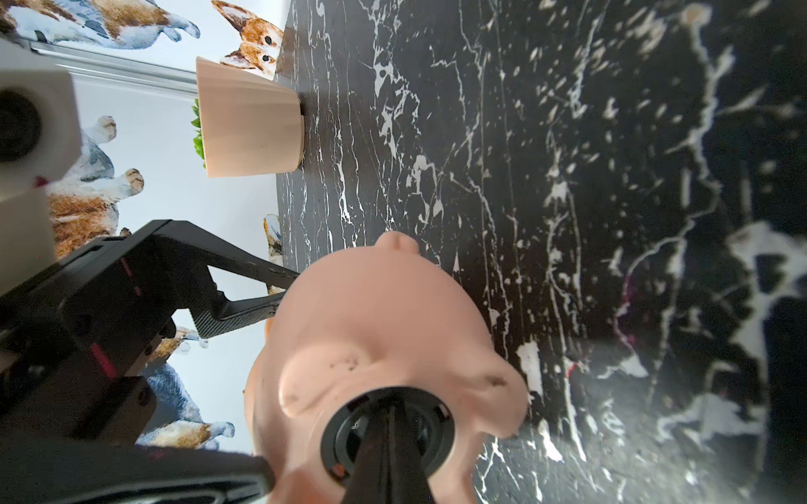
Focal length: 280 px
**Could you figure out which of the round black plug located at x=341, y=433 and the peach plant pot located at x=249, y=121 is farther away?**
the peach plant pot

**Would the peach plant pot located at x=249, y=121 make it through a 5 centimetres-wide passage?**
no

